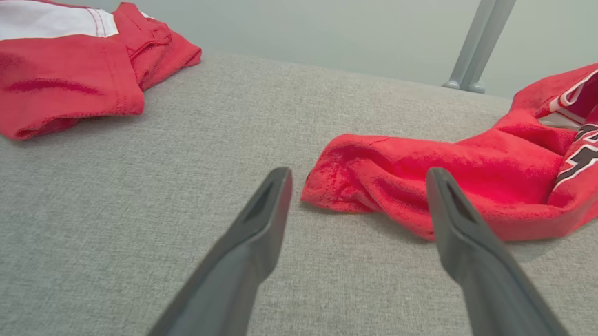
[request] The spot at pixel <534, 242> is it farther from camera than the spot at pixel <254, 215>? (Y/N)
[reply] Y
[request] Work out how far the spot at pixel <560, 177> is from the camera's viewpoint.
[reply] 20.2 cm
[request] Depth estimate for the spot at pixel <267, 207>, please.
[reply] 8.8 cm
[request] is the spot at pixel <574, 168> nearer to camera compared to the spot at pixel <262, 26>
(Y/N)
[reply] Y
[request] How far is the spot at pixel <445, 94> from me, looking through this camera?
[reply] 38.5 cm
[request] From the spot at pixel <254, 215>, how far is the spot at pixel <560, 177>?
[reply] 22.0 cm
